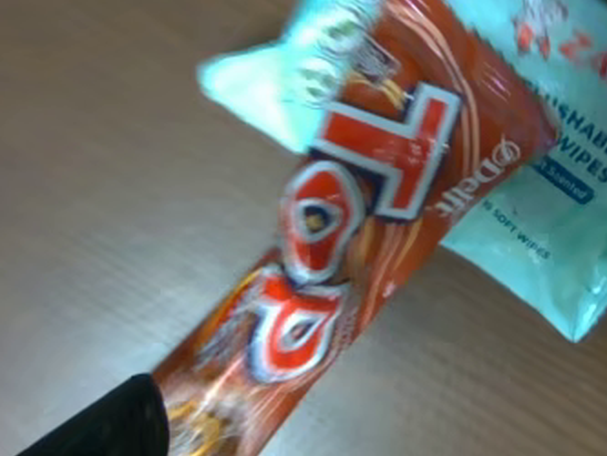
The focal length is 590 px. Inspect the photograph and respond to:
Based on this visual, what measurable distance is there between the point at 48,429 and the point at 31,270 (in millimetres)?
50

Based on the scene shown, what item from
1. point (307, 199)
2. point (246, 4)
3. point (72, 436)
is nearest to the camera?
point (72, 436)

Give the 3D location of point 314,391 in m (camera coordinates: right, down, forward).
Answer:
(0.004, 0.050, 0.185)

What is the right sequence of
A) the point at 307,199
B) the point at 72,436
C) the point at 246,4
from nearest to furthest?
1. the point at 72,436
2. the point at 307,199
3. the point at 246,4

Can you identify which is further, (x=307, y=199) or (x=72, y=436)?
(x=307, y=199)

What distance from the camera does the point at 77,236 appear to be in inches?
7.49

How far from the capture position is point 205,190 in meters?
0.18

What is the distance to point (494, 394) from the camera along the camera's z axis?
0.579ft

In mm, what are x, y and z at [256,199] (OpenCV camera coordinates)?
(-13, -9, 181)

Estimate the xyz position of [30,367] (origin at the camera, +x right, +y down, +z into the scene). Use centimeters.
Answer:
(-8.3, 4.2, 19.6)

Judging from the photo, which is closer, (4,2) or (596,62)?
(596,62)

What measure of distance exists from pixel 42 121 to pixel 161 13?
0.158 feet

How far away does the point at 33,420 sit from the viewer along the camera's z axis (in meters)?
0.20

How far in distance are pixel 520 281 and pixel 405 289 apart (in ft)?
0.11

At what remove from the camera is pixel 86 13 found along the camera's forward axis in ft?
0.60

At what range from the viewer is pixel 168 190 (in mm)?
185

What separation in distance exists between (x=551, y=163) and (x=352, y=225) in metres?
0.06

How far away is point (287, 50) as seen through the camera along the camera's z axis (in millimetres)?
168

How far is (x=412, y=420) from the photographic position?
7.12 inches

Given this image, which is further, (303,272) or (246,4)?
(246,4)

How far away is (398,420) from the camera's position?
7.15 inches

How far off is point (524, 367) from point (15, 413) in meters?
0.16

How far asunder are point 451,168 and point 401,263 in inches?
0.98
